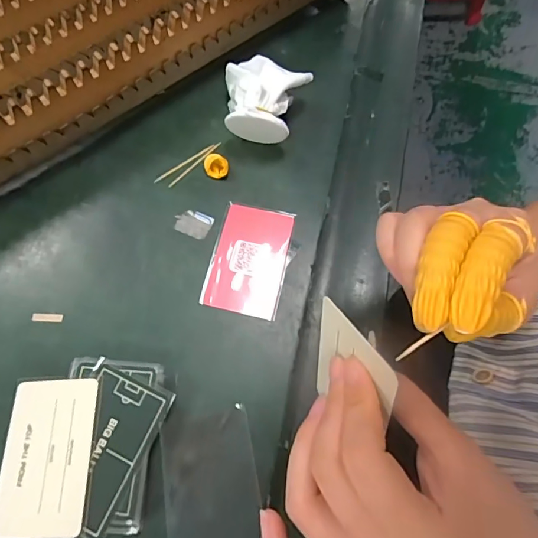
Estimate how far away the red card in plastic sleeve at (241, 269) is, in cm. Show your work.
Edges: (261, 208), (235, 313)
True size ≈ 8.5 cm
Size in pixels = √((261 − 235)² + (313 − 208)²) = 108 px
Focal length ≈ 440 px
Depth = focal length × true size ÷ size in pixels = 440 × 8.5 ÷ 108 = 34.6 cm
